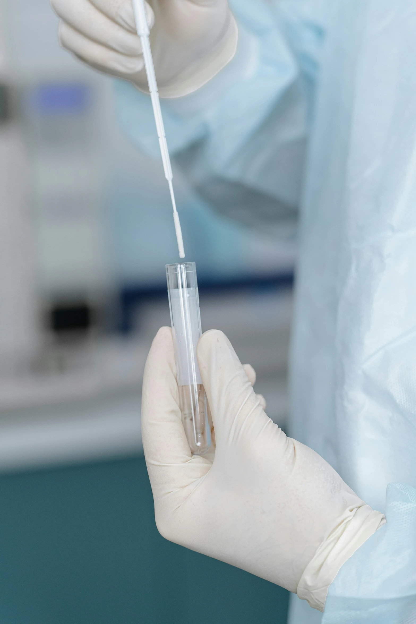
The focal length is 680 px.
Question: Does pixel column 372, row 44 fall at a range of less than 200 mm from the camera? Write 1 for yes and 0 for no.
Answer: 0

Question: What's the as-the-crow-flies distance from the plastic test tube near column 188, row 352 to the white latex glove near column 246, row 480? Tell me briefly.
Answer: About 77 mm, straight-line.

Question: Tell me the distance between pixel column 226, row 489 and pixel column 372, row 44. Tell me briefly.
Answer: Estimated: 266 mm.

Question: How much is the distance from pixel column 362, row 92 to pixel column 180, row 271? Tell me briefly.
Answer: About 155 mm, straight-line.

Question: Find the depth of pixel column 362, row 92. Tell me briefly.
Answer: That's 399 mm.

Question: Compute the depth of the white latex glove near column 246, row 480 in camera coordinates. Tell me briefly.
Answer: I'd estimate 337 mm.

